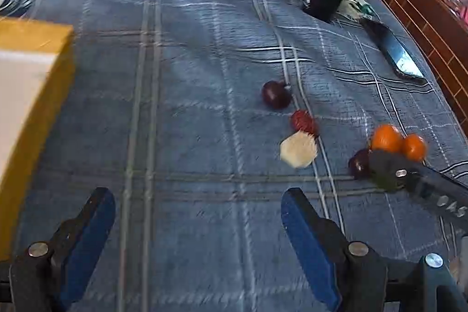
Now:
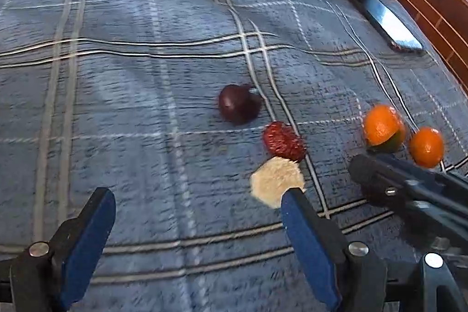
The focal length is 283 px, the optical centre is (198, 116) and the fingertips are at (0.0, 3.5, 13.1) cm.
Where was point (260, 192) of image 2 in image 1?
[287, 154]
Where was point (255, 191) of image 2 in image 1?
[283, 153]
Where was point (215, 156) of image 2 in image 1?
[258, 127]
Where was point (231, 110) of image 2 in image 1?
[270, 98]
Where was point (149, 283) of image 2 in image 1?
[209, 203]
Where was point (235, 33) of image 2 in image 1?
[276, 46]
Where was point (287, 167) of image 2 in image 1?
[306, 139]
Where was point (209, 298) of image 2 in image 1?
[250, 216]
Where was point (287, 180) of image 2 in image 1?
[305, 148]
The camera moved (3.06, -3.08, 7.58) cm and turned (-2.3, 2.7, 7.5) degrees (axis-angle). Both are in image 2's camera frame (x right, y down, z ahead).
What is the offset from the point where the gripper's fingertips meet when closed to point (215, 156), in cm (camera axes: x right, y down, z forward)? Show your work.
Match in image 1: (258, 127)
Lens distortion: small
With the camera's turn undone = (258, 127) rotated by (2.3, -2.7, -7.5) degrees = (244, 109)
Disparity in y = 109 - 156 = -47 px
Pixels from centre = 109 - 116 = -7 px
Depth = (focal length * move down - pixels from centre * move ahead) / disparity = (283 * (-3.08) - (-7) * 7.58) / (-47) = (-871.64 - (-53.06)) / (-47) = -818.58 / (-47) = 17.4 cm
Right of the camera = (x - centre x) * depth / focal length = (215 - 198) * 17.4 / 283 = 1.0 cm
Down from the camera = (y - centre y) * depth / focal length = (156 - 116) * 17.4 / 283 = 2.5 cm
From the fingertips = (right, down, depth) - fingertips = (1.0, 2.5, 17.4) - (0.0, 3.5, 13.1) = (1.0, -1.0, 4.3) cm
Between the fingers? no
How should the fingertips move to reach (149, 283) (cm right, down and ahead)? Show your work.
Match in image 1: (209, 203)
Lens distortion: too large to triangulate
Depth by eye ≈ 12.1 cm
Right of the camera ≈ -2.4 cm
Down from the camera ≈ 8.3 cm
From the fingertips = (right, down, depth) - fingertips = (-2.4, 8.3, 12.1) - (0.0, 3.5, 13.1) = (-2.4, 4.8, -1.0) cm
Between the fingers? no
